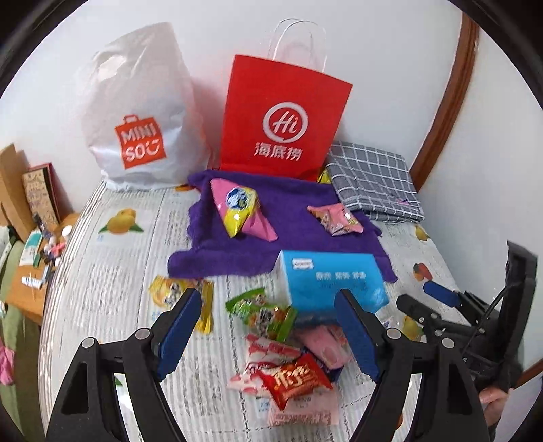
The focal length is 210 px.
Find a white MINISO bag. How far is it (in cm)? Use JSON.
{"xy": [141, 112], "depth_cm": 24.3}
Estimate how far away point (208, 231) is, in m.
0.316
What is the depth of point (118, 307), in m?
0.214
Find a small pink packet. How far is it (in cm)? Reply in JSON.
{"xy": [334, 218], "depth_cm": 36.4}
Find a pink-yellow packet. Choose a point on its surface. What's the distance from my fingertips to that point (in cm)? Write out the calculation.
Where the fingertips would meet: at (267, 290), depth ≈ 13.1 cm
Pink-yellow packet: at (238, 209), depth ≈ 31.2 cm
Forward = object depth - fingertip depth = 31.2 - 13.1 = 18.1 cm
Right of the fingertips ≈ -4.5 cm
Down from the fingertips ≈ -7.5 cm
Distance = sqrt(forward^2 + right^2 + down^2) = sqrt(18.1^2 + (-4.5)^2 + (-7.5)^2) = 20.1 cm
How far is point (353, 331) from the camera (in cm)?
8.4
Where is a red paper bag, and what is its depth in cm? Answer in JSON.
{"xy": [283, 119], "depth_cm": 34.3}
